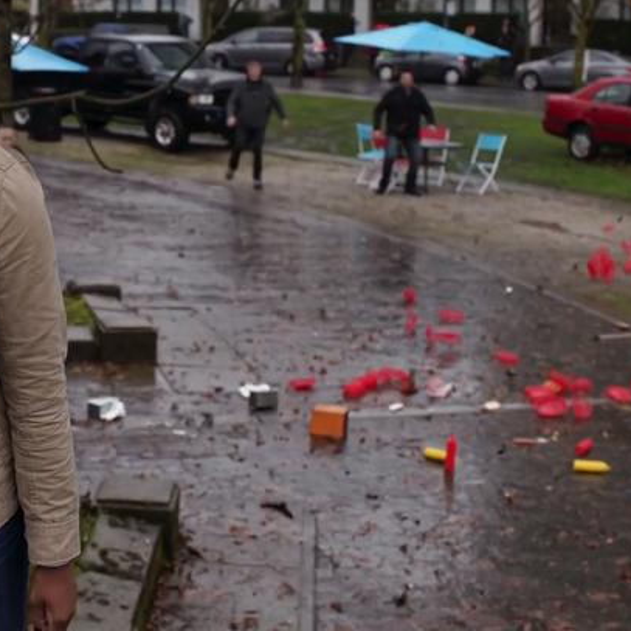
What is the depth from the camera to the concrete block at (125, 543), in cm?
568.0
